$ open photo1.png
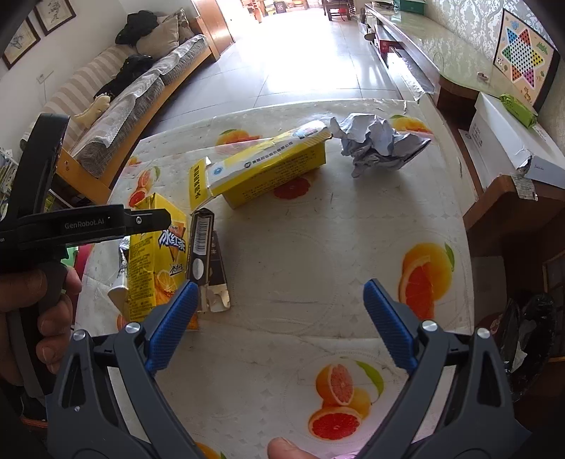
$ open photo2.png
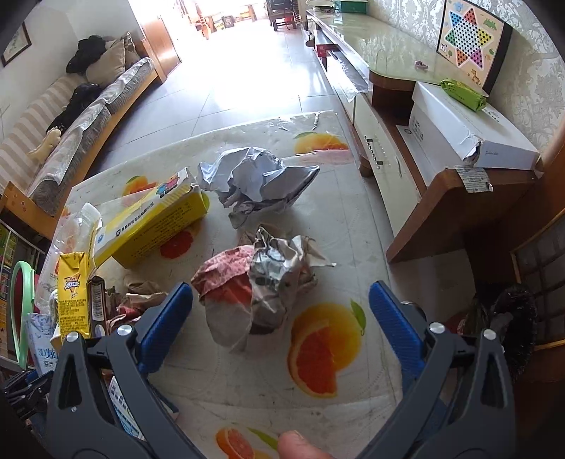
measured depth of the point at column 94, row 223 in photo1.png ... 94 mm
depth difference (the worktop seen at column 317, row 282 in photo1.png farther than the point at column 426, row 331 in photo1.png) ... 111 mm
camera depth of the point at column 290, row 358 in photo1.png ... 149 mm
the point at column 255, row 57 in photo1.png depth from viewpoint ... 1527 mm
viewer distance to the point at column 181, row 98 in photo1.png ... 1462 mm
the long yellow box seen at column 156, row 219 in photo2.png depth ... 151 mm
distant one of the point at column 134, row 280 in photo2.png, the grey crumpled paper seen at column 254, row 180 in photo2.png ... The point at column 134, row 280 in photo2.png
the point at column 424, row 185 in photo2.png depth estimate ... 376 mm
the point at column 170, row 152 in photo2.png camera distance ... 266 mm
